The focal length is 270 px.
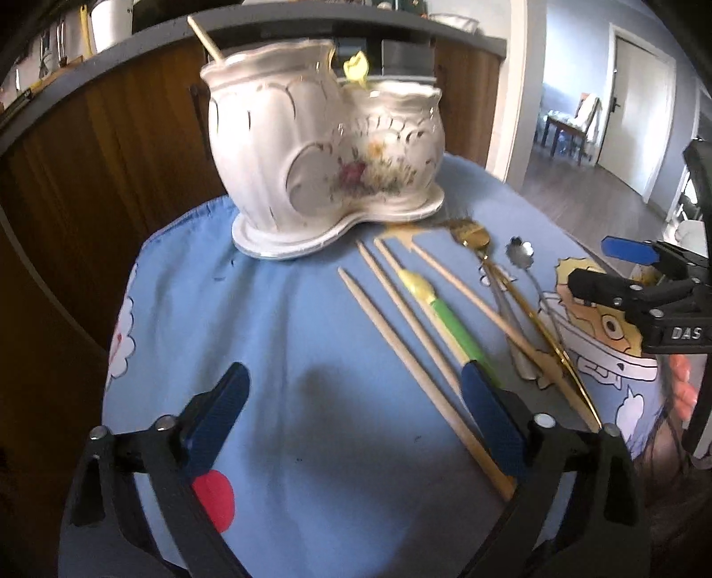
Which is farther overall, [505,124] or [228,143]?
[505,124]

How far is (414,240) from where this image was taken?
22.2 cm

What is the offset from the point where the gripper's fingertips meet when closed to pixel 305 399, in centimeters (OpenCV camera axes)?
(-2.4, 2.2, 0.3)

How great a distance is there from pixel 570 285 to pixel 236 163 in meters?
0.216

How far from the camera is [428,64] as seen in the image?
54.3cm

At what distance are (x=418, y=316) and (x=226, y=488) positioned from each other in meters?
0.148

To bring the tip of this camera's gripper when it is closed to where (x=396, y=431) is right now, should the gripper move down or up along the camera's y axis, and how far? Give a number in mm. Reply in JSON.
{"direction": "down", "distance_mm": 34}

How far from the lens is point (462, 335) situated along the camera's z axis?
151 millimetres

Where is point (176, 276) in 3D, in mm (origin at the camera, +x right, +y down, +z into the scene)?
(-146, -12, 193)

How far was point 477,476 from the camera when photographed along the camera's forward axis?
0.100 meters

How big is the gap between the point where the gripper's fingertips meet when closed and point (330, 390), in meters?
0.022

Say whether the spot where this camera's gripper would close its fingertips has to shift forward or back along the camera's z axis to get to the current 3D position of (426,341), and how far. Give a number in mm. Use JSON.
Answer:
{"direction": "forward", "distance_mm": 23}

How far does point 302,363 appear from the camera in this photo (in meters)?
0.149

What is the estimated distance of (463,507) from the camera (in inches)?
3.55

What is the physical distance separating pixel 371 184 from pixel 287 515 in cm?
20.7

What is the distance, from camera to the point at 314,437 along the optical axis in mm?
120

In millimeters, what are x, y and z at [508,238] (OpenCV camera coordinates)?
(146, -50, 223)

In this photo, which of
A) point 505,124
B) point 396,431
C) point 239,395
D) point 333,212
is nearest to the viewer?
point 239,395

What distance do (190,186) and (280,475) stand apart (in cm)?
50.5

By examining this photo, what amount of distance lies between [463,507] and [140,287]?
0.886 feet

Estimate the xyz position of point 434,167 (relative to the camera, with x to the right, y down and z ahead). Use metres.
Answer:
(0.062, -0.094, 0.186)

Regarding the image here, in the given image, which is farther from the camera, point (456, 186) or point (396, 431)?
point (456, 186)

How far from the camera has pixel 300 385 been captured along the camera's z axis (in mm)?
140

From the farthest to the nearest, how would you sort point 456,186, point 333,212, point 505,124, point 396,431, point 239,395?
1. point 505,124
2. point 456,186
3. point 333,212
4. point 396,431
5. point 239,395

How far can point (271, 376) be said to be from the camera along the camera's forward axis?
14.2cm

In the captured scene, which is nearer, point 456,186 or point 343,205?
point 343,205

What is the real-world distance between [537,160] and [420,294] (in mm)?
2661
